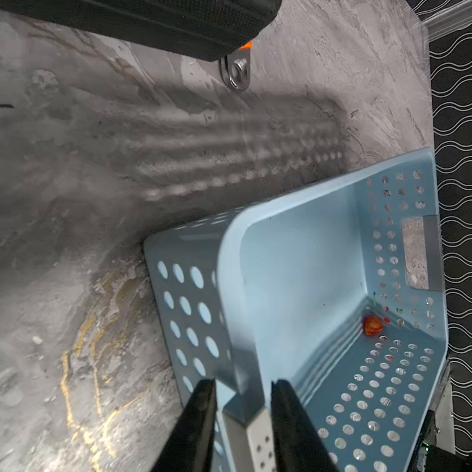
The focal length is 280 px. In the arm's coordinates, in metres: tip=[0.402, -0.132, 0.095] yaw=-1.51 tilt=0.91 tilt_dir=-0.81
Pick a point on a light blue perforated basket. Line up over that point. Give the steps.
Light blue perforated basket: at (273, 275)
Going straight down, the gripper lands at: (235, 394)
Error right in the picture ≈ 0.104 m
Error up in the picture ≈ 0.034 m
Picture right, in the arm's axes = (cos(yaw), sin(yaw)) = (cos(-1.51), sin(-1.51)) = (0.061, -0.998)
Picture up, in the arm's axes = (-sin(yaw), cos(yaw)) = (0.998, 0.061)
Move = error right * picture right + error up * picture up = 0.104 * (0.061, -0.998) + 0.034 * (0.998, 0.061) = (0.040, -0.102) m
Target = tip + move = (0.402, -0.132) + (0.040, -0.102) = (0.442, -0.234) m
Distance to move = sqrt(0.040^2 + (-0.102)^2) = 0.110 m
Already lined up (within 0.02 m)? 0.110 >= 0.02, so no
